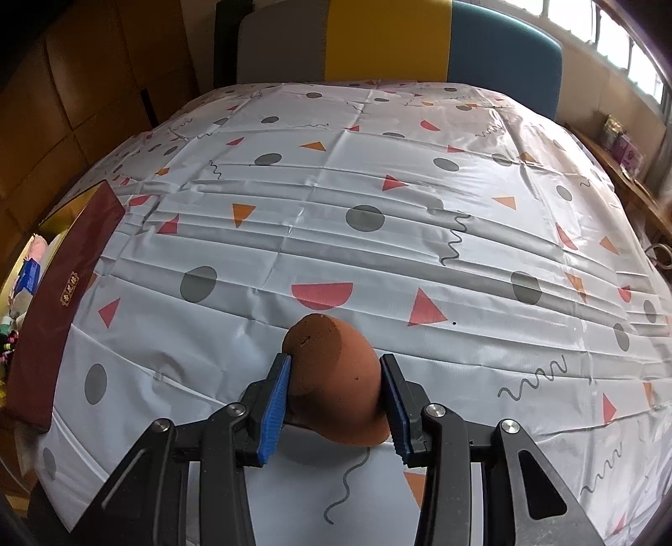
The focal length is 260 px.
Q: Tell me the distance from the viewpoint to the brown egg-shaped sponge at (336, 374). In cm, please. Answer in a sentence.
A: Looking through the camera, the brown egg-shaped sponge at (336, 374) is about 9.6 centimeters away.
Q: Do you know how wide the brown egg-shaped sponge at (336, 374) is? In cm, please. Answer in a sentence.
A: The estimated width of the brown egg-shaped sponge at (336, 374) is 3.8 centimeters.
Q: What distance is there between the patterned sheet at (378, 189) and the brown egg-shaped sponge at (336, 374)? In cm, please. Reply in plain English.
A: Straight-line distance, the patterned sheet at (378, 189) to the brown egg-shaped sponge at (336, 374): 18.0 centimeters.
